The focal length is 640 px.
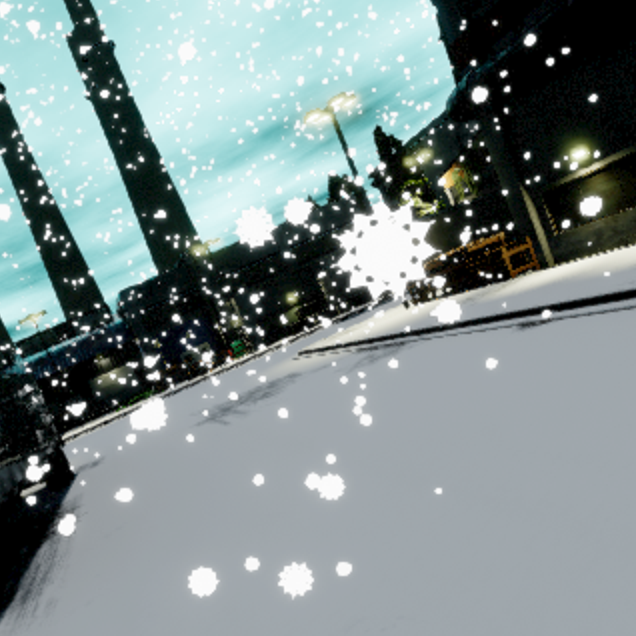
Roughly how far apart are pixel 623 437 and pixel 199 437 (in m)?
13.9

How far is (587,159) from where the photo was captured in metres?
22.5

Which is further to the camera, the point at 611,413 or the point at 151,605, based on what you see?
the point at 611,413

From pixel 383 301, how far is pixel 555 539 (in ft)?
159

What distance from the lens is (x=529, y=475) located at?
678 centimetres

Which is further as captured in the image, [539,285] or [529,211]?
[529,211]

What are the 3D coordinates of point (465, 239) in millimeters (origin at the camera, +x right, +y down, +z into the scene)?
(1250, -637, 6332)

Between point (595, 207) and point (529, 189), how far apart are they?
1954 cm

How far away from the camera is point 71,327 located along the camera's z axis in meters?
66.6

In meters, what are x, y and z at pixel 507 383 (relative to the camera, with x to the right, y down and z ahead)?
(2.93, 1.16, 11.04)

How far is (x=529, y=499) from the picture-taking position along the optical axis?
6.17 metres

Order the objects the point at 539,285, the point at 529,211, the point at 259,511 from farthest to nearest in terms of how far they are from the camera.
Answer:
the point at 529,211 > the point at 539,285 > the point at 259,511

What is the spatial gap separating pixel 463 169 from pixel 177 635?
55.5 metres

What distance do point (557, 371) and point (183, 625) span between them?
711cm

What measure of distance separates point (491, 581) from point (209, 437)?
1398cm

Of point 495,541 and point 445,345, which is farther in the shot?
point 445,345

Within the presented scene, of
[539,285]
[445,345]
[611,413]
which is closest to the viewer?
[611,413]

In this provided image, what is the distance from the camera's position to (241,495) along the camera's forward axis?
10117 mm

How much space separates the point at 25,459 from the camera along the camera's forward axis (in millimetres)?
14607

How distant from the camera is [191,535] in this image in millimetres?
8863

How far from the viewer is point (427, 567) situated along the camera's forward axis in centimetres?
543

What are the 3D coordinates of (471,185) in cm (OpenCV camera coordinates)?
(1159, -999, 5746)

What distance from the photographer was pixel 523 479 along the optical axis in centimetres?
673
